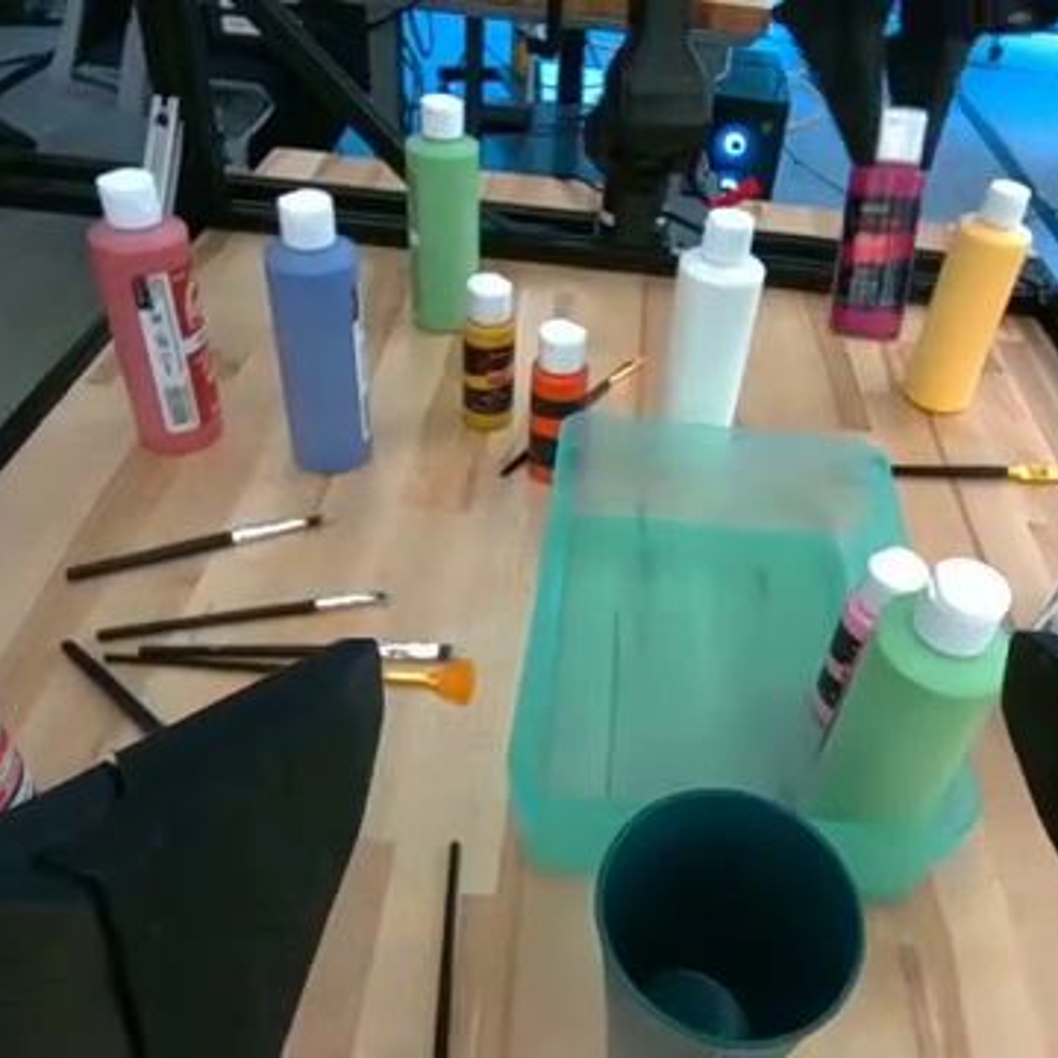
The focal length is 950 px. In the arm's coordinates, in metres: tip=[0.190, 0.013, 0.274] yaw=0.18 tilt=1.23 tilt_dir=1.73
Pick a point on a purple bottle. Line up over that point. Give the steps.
Purple bottle: at (310, 254)
Where the gripper would land: below the image
Gap right in the image ~ -0.166 m
Gap up in the image ~ 0.394 m
Image right, in the arm's axes = (cos(yaw), sin(yaw)) = (cos(0.18), sin(0.18)) = (0.984, 0.179)
Image up, in the arm's axes = (-sin(yaw), cos(yaw)) = (-0.179, 0.984)
Move = gap right * image right + gap up * image up = -0.166 * (0.984, 0.179) + 0.394 * (-0.179, 0.984) = (-0.234, 0.358) m
Goal = tip + move = (0.190, 0.013) + (-0.234, 0.358) = (-0.044, 0.371) m
Length of the move = sqrt((-0.234)**2 + 0.358**2) = 0.428 m
Lined up to begin with (within 0.02 m)? 0.428 >= 0.02, so no
